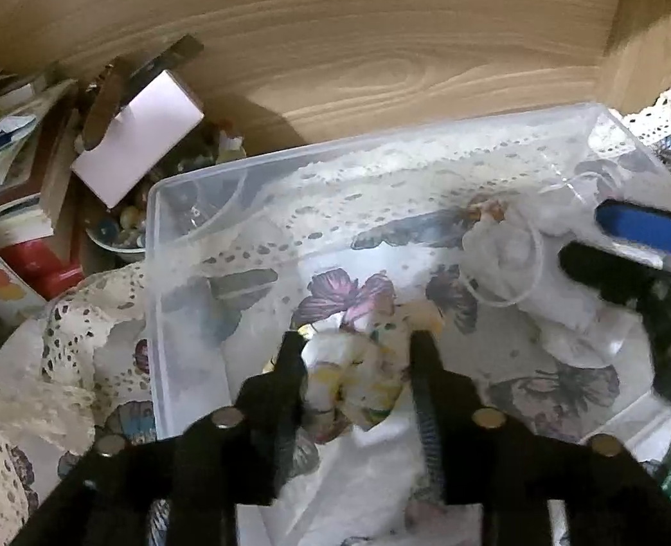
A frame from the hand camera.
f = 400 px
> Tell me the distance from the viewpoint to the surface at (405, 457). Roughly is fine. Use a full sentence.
Along the camera's viewing axis, the surface at (405, 457) is 6 inches out.
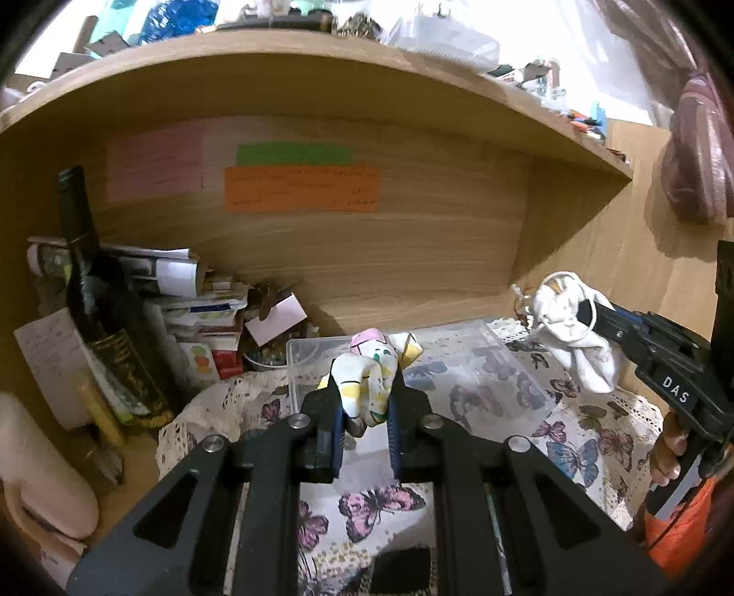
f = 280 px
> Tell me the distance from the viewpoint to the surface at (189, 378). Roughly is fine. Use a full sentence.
Along the camera's viewing axis, the surface at (189, 378) is 11 inches out.
